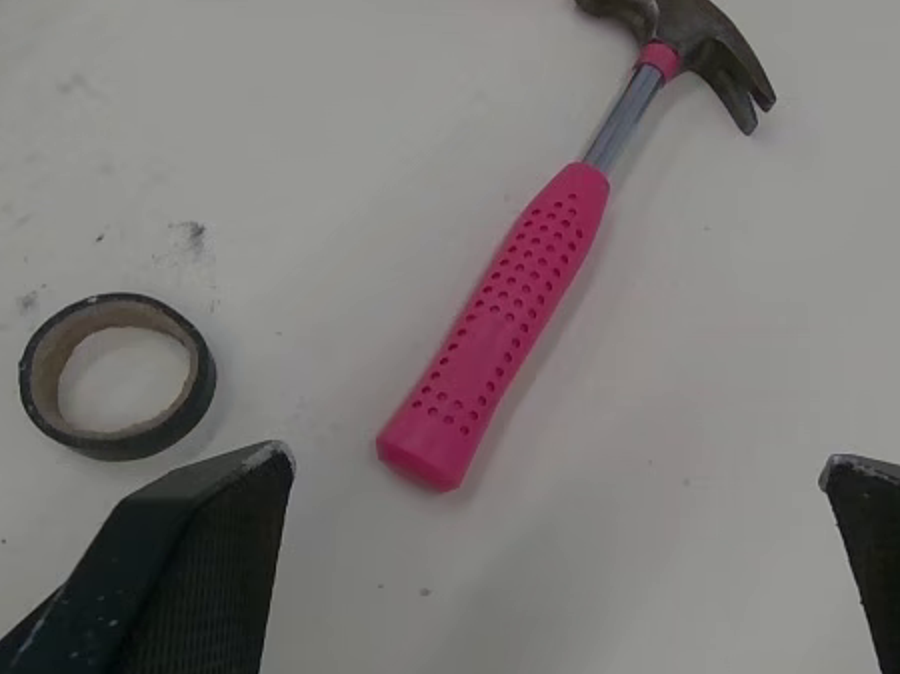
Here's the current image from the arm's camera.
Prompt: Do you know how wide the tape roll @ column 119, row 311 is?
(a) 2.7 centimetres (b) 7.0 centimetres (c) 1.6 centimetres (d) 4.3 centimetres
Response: d

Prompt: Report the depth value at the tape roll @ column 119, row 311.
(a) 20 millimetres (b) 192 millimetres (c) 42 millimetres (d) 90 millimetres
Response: b

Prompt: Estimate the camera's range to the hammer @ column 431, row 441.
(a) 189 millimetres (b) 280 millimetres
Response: a

